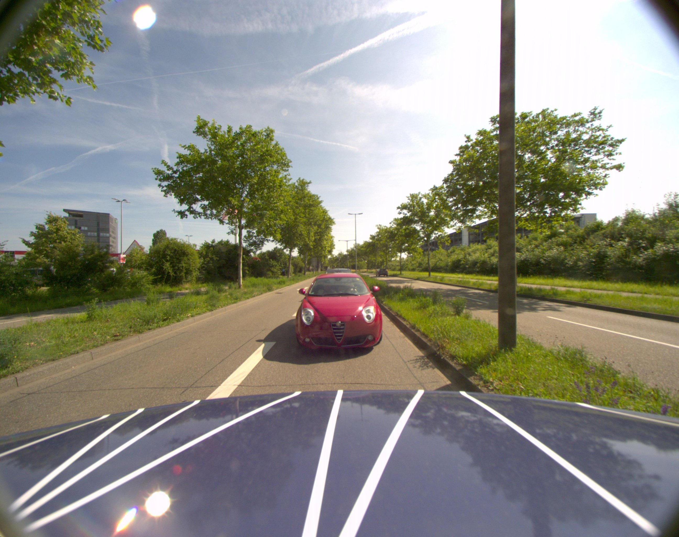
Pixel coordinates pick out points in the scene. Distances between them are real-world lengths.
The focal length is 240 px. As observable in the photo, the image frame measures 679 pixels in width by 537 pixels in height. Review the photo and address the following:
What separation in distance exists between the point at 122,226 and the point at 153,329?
4193 cm

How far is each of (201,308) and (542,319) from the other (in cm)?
1218

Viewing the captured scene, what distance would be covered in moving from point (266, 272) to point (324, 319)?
39.4m

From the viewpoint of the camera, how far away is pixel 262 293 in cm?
1433

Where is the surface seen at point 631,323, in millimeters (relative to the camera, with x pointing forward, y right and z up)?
(7167, 8745, -1579)

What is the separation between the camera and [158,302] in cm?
858

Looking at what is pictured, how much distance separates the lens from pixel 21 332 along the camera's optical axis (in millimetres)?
6207

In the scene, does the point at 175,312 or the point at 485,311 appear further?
the point at 485,311

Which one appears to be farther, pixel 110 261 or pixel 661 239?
pixel 661 239

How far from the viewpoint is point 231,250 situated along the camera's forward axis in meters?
28.3

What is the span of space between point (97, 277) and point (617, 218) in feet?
150

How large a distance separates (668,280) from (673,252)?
6.14 ft

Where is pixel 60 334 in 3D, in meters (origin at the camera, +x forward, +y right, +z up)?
(5.27, -6.20, -1.41)

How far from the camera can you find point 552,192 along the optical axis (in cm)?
1197

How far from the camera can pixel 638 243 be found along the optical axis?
755 inches

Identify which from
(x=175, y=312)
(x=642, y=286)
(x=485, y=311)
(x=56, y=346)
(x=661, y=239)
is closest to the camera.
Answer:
(x=56, y=346)

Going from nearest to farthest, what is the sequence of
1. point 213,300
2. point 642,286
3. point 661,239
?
point 213,300, point 642,286, point 661,239

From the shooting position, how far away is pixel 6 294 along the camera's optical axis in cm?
1001

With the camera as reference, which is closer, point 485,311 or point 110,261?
point 485,311

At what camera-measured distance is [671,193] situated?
21344 millimetres

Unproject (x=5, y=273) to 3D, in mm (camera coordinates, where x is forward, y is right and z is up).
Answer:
(10059, -14139, -83)

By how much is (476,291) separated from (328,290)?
45.7ft

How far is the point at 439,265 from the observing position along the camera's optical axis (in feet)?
177
